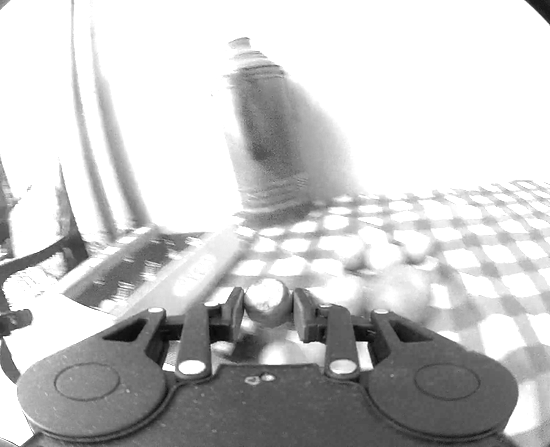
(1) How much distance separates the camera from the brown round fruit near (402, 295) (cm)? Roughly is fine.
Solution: 16 cm
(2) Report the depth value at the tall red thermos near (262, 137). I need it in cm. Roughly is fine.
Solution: 39 cm
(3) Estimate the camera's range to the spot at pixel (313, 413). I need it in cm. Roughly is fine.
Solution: 4 cm
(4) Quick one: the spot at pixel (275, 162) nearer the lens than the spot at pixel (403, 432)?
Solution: no
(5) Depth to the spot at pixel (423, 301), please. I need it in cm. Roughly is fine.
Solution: 16 cm
